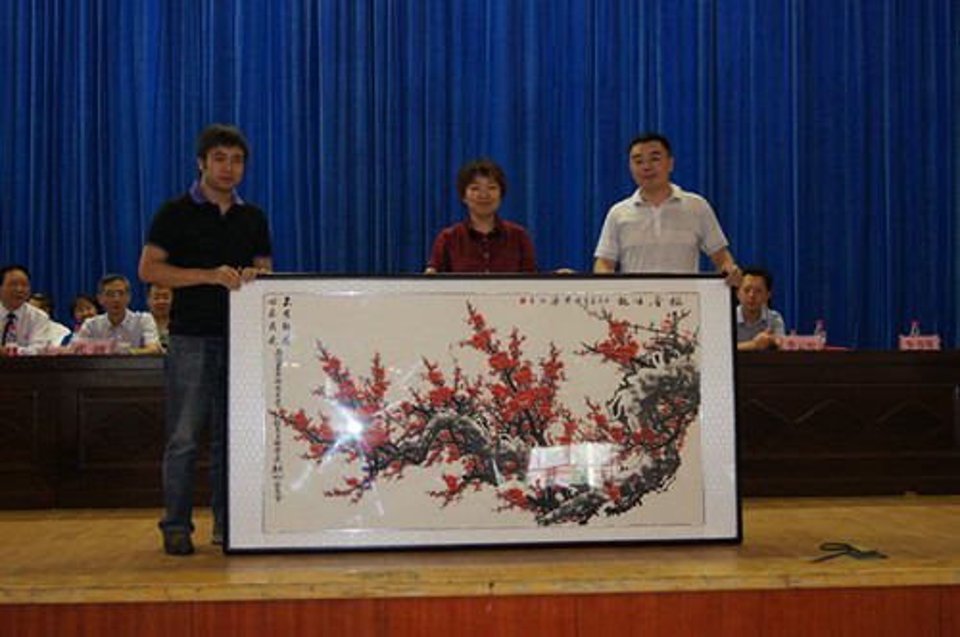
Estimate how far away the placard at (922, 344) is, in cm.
643.0
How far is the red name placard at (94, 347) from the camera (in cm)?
608.0
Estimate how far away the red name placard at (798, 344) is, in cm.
638.0
